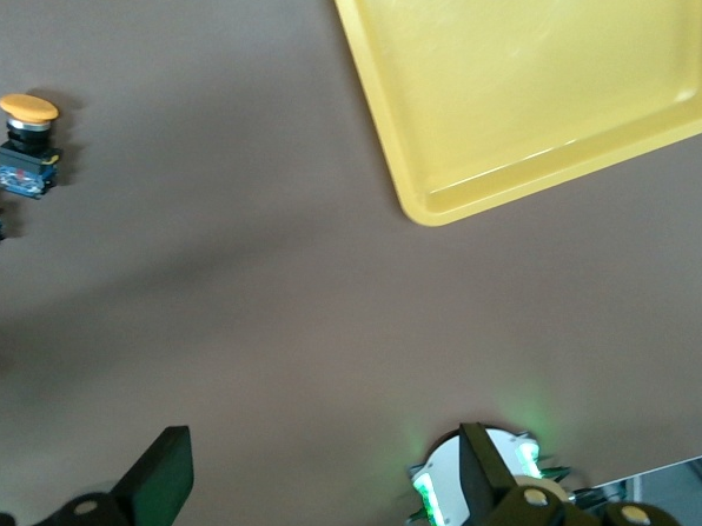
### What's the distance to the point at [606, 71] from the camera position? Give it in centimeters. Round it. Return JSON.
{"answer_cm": 42}

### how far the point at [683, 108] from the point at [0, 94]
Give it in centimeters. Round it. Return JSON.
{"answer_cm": 62}

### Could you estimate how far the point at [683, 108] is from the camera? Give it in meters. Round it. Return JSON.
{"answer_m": 0.43}

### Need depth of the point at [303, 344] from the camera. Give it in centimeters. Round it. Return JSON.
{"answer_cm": 54}

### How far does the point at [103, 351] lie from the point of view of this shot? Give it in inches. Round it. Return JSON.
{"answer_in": 20}

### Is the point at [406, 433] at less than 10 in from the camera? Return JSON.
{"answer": false}

